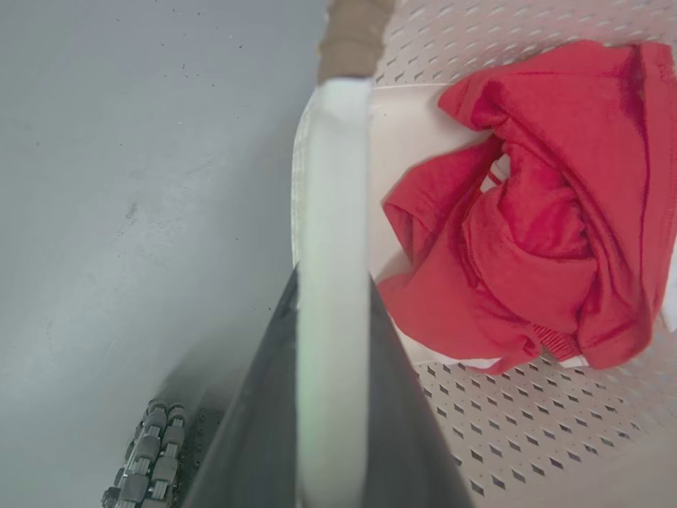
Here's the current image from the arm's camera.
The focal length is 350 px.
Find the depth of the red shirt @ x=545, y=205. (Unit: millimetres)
195 mm
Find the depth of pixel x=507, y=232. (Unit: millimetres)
196 mm
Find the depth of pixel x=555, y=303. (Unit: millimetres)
209 mm
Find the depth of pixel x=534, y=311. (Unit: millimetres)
212 mm
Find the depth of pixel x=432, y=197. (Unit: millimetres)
238 mm
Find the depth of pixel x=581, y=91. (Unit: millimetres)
189 mm
